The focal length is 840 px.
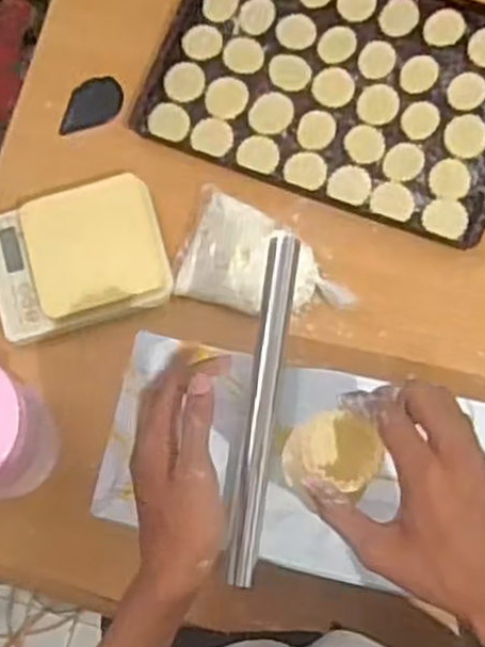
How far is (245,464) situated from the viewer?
2.092ft

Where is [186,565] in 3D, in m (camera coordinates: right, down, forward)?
(-0.035, 0.148, 0.493)

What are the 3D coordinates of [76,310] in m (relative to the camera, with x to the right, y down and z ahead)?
(-0.163, -0.009, 0.833)

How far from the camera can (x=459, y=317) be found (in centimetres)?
82.5

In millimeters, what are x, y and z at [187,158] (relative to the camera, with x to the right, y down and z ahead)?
(-56, -161, 885)

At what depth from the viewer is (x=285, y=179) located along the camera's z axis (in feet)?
2.849

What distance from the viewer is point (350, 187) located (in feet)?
2.821

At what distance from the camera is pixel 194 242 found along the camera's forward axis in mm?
848

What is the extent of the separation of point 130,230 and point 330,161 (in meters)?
0.211

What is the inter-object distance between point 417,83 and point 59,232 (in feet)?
1.264

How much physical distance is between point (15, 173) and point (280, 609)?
1.723 feet

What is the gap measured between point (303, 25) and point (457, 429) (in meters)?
0.570

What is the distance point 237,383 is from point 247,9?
45.4 centimetres

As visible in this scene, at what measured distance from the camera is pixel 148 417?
0.547 m

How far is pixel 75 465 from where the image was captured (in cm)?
85.5

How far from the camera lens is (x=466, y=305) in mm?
827

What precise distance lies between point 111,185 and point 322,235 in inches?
8.54

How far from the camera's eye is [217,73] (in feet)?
3.001
